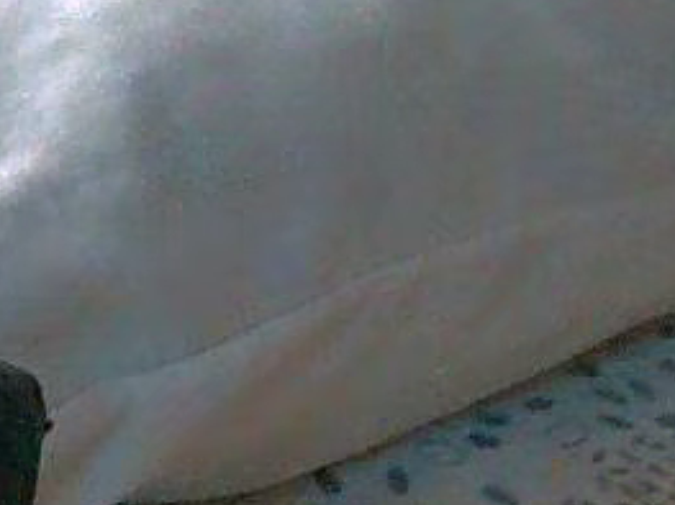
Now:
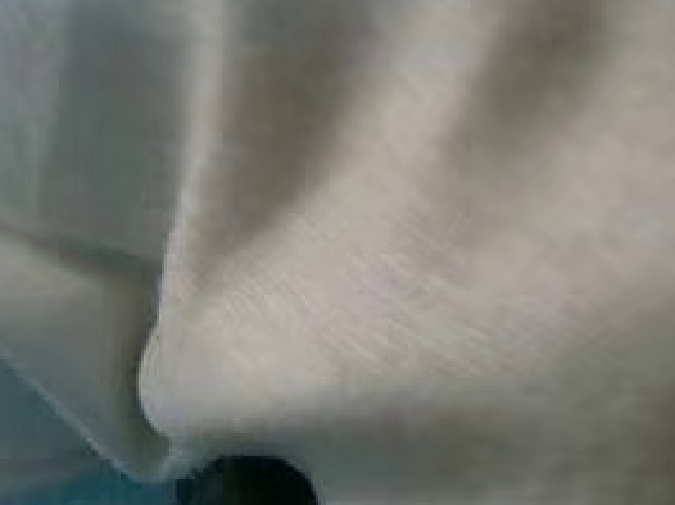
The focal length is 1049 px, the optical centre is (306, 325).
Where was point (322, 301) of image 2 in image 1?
out of view
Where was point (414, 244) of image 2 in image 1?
out of view
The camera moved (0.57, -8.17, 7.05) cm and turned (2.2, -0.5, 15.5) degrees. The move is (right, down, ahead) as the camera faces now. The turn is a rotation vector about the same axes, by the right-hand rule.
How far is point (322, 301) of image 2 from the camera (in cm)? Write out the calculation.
Same point in image 1: out of view, so can't triangulate
Depth ≈ 6.0 cm
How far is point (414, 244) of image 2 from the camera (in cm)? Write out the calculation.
Same point in image 1: out of view, so can't triangulate
Depth ≈ 5.8 cm
